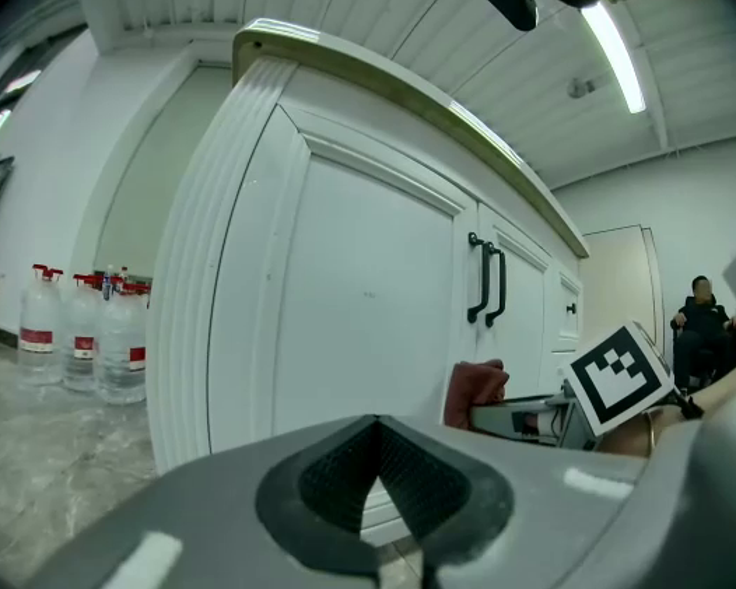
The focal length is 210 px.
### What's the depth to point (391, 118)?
About 0.231 metres.

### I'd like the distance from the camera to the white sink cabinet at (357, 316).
About 0.191 metres from the camera.

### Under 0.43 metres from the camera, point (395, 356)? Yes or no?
Yes.

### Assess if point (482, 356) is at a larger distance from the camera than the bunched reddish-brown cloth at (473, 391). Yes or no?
Yes.

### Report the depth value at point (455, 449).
Roughly 0.064 metres.

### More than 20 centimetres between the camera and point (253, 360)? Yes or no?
No.

